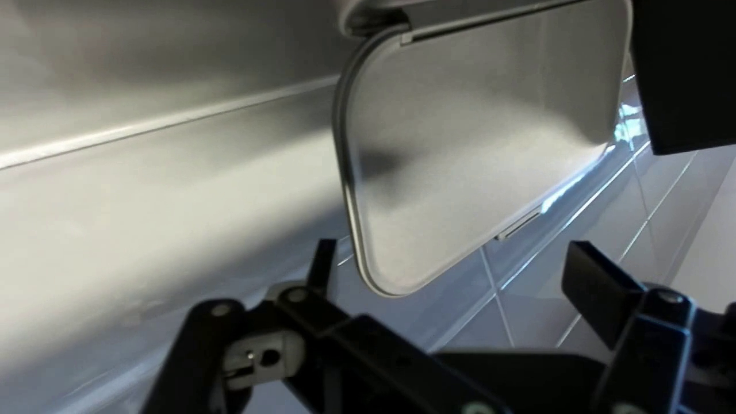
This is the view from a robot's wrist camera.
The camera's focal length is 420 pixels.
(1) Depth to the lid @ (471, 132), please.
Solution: ~0.192 m
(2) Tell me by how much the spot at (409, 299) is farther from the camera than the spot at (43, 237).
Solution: ~0.138 m
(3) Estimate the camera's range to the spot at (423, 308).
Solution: ~0.319 m
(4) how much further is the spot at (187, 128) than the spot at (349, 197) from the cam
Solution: ~0.054 m
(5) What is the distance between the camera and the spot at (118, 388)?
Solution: ~0.188 m
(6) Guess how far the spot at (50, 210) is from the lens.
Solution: ~0.173 m
